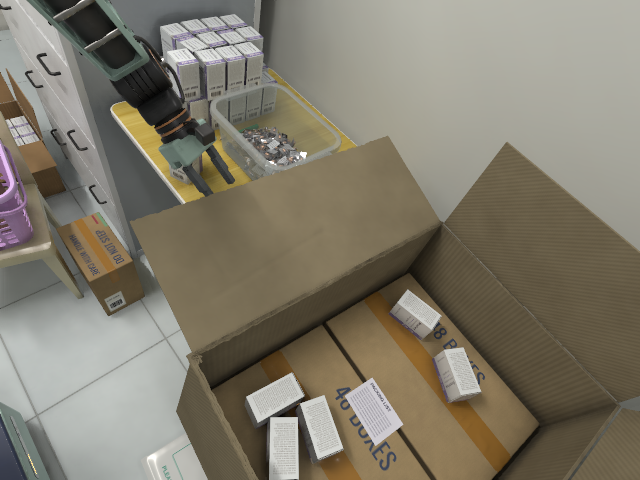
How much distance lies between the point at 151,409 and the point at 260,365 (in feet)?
2.272

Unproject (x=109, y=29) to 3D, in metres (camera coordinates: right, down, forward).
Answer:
(-0.274, -0.274, 0.495)

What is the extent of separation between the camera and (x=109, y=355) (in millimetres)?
1266

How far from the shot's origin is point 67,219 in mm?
1528

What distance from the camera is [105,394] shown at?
119.7cm

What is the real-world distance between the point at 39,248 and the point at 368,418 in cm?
103.2

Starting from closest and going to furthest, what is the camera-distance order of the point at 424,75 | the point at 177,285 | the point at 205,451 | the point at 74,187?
1. the point at 177,285
2. the point at 205,451
3. the point at 424,75
4. the point at 74,187

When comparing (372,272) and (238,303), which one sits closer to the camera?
(238,303)

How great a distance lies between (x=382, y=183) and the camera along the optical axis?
78.3 cm

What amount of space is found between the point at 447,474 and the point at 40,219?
1270mm

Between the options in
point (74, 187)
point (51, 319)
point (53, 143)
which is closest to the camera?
point (51, 319)

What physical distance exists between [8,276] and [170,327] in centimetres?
59.7

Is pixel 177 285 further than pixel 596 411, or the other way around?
pixel 596 411

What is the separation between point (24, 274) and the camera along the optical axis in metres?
1.364

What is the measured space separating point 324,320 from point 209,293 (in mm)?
332

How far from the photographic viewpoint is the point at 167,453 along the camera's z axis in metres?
1.137

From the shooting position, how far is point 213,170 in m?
0.898

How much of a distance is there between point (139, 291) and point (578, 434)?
51.26 inches

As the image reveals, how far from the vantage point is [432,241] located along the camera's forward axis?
84.8cm

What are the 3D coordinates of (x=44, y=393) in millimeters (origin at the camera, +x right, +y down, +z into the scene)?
(-843, 470, 1165)

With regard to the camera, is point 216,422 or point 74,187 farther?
point 74,187

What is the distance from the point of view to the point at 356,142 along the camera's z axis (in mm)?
1107

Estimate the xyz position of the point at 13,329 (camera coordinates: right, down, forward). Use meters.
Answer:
(-1.008, 0.294, 1.251)
